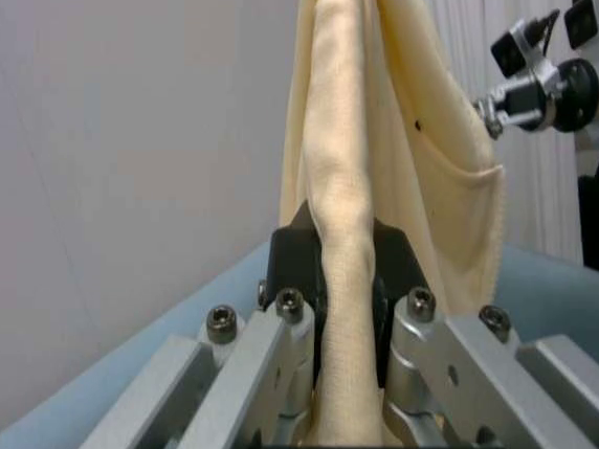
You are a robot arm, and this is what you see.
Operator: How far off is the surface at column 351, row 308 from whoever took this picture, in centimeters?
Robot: I'd say 10.4 centimeters.
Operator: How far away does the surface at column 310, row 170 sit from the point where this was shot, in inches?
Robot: The camera is 5.1 inches from the surface at column 310, row 170.
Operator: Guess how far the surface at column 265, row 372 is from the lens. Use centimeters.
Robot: The camera is 7.3 centimeters from the surface at column 265, row 372.
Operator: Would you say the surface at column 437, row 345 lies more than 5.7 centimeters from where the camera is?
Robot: yep
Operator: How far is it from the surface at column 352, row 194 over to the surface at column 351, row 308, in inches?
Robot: ~1.2 inches
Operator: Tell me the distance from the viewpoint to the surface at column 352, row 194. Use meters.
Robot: Close to 0.118 meters.
